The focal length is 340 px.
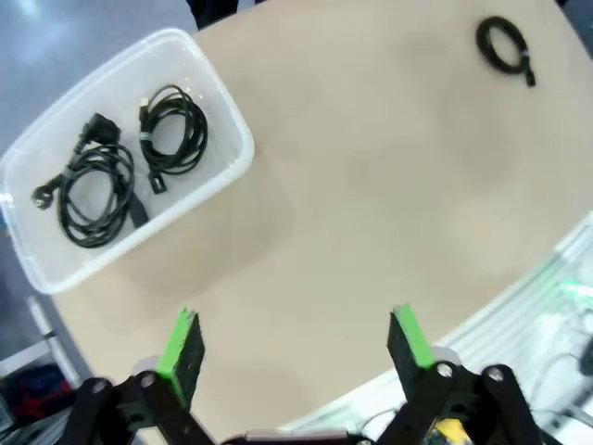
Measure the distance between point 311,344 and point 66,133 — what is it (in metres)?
0.456

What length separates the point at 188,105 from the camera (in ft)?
1.266

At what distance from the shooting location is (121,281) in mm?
446

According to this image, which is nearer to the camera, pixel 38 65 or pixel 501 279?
pixel 501 279

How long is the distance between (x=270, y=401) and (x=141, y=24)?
167.6 centimetres

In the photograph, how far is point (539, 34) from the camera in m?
0.477

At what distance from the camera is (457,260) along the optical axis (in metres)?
0.466

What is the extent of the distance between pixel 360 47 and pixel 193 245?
387 mm

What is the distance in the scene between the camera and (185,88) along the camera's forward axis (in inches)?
16.81

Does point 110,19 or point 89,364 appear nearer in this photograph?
point 89,364

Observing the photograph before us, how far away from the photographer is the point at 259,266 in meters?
0.455

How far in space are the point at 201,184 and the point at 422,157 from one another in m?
0.318

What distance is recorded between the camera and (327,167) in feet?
1.503

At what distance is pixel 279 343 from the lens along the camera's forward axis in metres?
0.456

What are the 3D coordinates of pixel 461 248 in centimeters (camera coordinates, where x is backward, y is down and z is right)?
(-46.6, 3.0, 25.1)

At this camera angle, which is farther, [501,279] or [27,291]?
[27,291]

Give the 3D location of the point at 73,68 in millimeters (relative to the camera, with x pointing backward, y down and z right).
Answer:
(-1289, -808, -1115)

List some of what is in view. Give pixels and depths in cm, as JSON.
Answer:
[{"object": "small coil", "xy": [505, 48], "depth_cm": 47.2}]
